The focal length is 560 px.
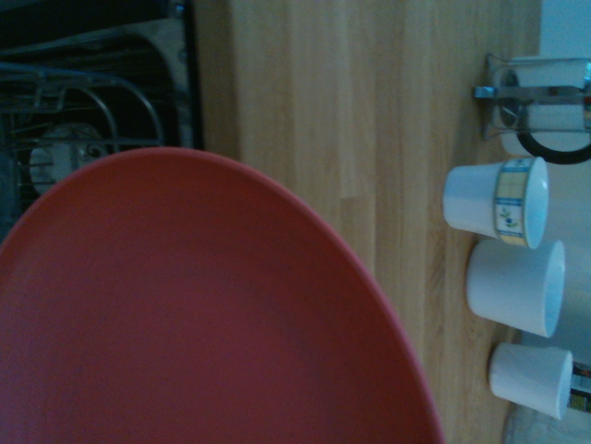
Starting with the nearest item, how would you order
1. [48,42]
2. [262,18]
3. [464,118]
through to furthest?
[262,18]
[48,42]
[464,118]

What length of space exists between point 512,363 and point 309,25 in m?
0.565

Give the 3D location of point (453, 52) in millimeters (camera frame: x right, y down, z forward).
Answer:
(149, -161, 530)

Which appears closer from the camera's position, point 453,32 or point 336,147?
point 336,147

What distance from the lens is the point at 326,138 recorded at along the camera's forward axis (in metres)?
0.358

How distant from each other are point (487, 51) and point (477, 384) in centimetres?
40.2

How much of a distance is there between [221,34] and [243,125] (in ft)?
0.150

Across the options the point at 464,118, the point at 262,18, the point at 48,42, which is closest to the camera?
the point at 262,18

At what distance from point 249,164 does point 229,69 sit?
0.161ft

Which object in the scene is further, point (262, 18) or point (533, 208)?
point (533, 208)

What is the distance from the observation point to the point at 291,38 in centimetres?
31.6

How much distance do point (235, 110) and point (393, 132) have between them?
0.184 metres

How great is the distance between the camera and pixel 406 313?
0.496m

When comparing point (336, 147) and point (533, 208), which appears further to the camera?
point (533, 208)

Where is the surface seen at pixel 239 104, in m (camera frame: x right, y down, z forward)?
(-0.029, -0.061, 0.290)

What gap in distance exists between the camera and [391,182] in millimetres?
445

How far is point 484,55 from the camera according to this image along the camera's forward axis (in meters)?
0.617

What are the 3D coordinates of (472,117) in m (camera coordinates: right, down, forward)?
(0.190, -0.113, 0.603)

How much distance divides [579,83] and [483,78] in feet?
0.322

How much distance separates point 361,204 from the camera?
40.7 cm

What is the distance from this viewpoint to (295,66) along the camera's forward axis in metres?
0.323

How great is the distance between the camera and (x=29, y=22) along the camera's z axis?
42.5 centimetres

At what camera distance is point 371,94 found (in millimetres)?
402
